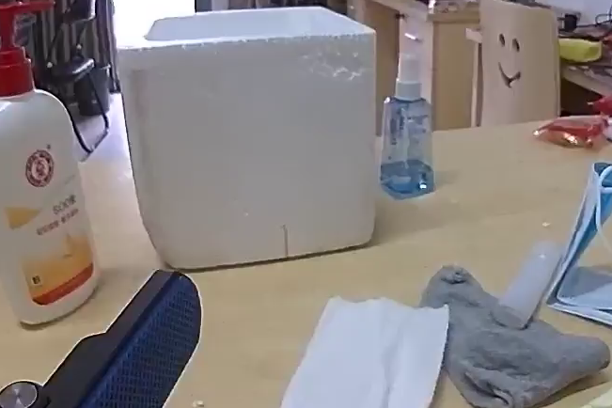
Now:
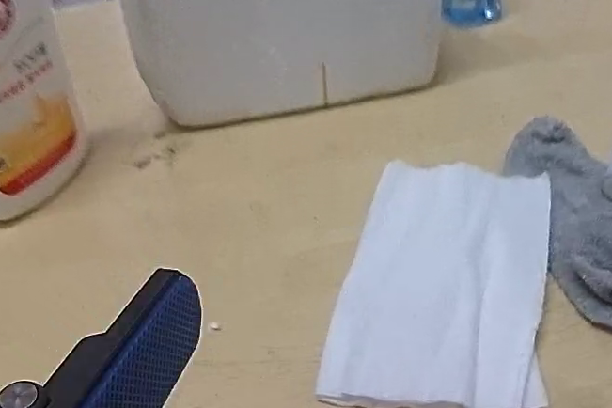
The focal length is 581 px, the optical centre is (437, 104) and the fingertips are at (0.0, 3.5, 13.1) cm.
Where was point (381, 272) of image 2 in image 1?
[320, 367]
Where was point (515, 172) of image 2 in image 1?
[426, 305]
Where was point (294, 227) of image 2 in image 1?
[257, 339]
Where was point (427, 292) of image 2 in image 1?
[351, 381]
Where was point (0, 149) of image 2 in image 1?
[37, 270]
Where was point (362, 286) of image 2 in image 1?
[306, 376]
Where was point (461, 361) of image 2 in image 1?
out of view
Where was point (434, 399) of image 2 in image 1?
out of view
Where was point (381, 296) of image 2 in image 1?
[319, 382]
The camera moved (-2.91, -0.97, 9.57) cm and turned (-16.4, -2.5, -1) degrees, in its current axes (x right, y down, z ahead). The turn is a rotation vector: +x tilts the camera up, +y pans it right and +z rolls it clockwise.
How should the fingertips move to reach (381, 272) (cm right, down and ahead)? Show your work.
Match in image 1: (320, 367)
Lens distortion: too large to triangulate
Depth ≈ 21.1 cm
Right of the camera ≈ -2.1 cm
Down from the camera ≈ 6.3 cm
Offset = (right, down, depth) - fingertips = (-2.1, 6.3, 21.1) - (0.0, 3.5, 13.1) = (-2.1, 2.8, 8.0) cm
Between the fingers? no
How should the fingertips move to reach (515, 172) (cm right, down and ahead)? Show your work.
Match in image 1: (426, 305)
Lens distortion: small
With the camera's turn undone = (426, 305) rotated by (16.4, 2.5, 1) degrees = (450, 131)
Shift in x = 450 - 515 = -65 px
Pixels from centre = 450 - 437 = 13 px
Depth = (focal length · move right - pixels from centre · move ahead) / shift = (581 · (-2.91) - 13 · 9.57) / (-65) = (-1690.71 - 124.41) / (-65) = -1815.12 / (-65) = 27.9 cm
Right of the camera = (x - centre x) · depth / focal length = (515 - 437) · 27.9 / 581 = 3.7 cm
Down from the camera = (y - centre y) · depth / focal length = (172 - 104) · 27.9 / 581 = 3.3 cm
Offset = (right, down, depth) - fingertips = (3.7, 3.3, 27.9) - (0.0, 3.5, 13.1) = (3.7, -0.2, 14.8) cm
Between the fingers? no
